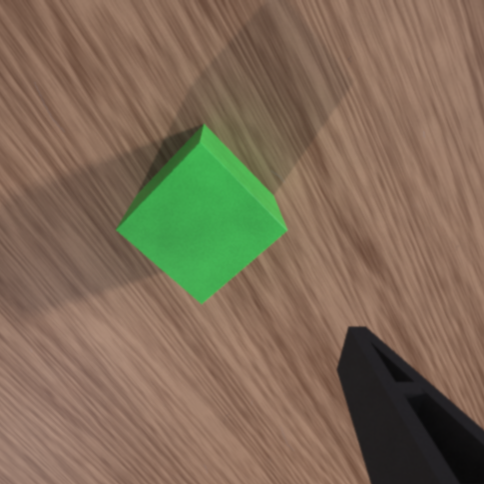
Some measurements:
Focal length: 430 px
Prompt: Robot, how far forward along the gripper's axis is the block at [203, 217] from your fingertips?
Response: That'd be 0.081 m.

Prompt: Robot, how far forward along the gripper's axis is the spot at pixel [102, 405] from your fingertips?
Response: That'd be 0.111 m.

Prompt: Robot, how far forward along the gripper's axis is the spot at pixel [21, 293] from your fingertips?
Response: That'd be 0.125 m.

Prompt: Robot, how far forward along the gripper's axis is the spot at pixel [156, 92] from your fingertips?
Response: That'd be 0.135 m.

